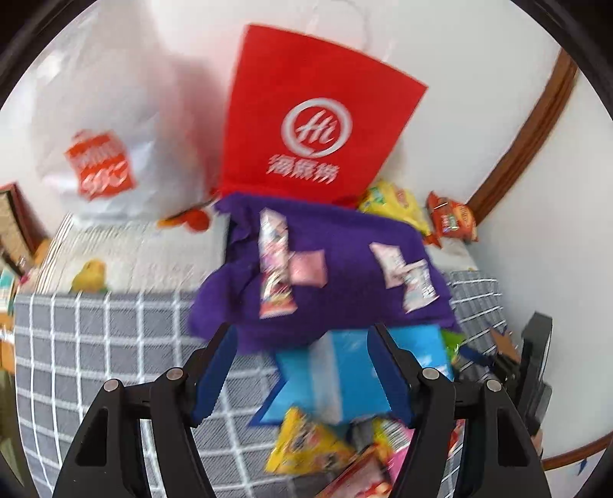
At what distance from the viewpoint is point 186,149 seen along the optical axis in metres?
0.243

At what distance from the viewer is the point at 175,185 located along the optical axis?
0.852 ft

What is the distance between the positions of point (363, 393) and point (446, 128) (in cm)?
51.2

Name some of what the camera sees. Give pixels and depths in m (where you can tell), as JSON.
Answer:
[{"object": "white plastic bag", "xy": [100, 153]}, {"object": "pink packet", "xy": [308, 268], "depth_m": 0.289}, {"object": "blue box", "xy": [345, 375], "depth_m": 0.187}, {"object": "purple cloth", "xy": [345, 268], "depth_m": 0.333}, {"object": "long pink bar", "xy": [274, 264], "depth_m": 0.265}]

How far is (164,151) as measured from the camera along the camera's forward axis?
210 mm

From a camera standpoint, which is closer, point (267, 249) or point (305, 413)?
point (305, 413)

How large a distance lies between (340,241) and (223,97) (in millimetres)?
290

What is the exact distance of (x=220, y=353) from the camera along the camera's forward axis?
87mm

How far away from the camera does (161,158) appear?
0.213m

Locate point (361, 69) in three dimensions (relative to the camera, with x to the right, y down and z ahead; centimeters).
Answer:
(6.7, -22.1, 19.1)

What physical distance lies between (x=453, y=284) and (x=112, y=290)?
0.553 m

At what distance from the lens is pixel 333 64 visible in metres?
0.187

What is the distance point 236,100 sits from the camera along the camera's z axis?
20.9 cm

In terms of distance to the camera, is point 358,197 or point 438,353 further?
point 358,197

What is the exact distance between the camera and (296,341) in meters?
0.229

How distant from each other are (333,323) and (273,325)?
8.0 cm

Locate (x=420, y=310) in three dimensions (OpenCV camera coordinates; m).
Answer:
(0.183, 0.070, 0.327)

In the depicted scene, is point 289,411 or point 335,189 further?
point 335,189
